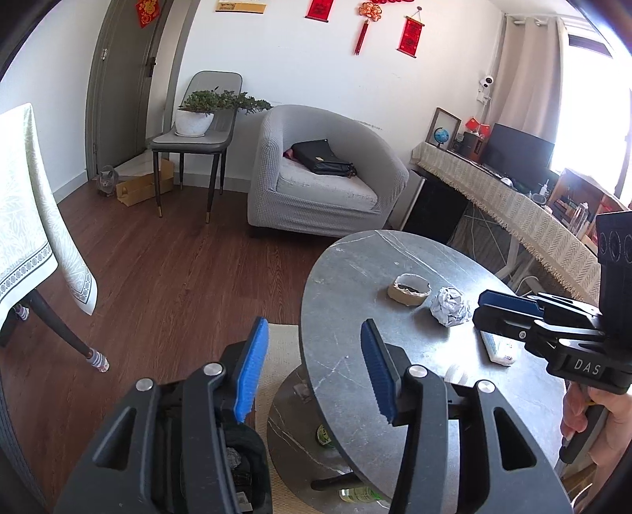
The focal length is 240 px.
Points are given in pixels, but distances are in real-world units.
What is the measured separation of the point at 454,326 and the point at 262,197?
920 mm

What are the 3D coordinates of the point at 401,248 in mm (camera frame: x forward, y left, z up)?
(386, -146, 23)

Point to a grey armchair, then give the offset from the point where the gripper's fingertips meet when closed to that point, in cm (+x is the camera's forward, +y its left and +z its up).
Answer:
(327, 174), offset (103.1, -6.9, 47.5)

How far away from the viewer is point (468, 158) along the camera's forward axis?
139.8 cm

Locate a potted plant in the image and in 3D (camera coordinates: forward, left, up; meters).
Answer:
(205, 110), at (0.902, 0.511, 0.714)

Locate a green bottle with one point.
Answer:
(323, 437)

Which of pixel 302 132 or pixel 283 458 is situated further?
pixel 302 132

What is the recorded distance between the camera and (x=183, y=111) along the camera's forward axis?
3.011 ft

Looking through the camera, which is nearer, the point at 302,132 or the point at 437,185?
the point at 302,132

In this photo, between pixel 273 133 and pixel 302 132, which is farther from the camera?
pixel 302 132

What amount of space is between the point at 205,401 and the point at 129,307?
35.28 inches

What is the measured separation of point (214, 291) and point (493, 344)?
0.881m

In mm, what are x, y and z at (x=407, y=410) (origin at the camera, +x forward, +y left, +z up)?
(63, -30, -47)

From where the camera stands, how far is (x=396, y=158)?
1078 mm

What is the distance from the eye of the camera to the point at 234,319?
2.623 ft

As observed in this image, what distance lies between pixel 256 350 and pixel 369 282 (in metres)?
0.216

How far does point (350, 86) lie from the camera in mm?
1234

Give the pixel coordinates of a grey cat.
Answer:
[107, 180]

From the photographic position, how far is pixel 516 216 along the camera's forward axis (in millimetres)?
775

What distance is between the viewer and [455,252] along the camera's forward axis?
0.449 metres

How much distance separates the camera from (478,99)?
123.8 cm

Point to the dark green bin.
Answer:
(252, 463)
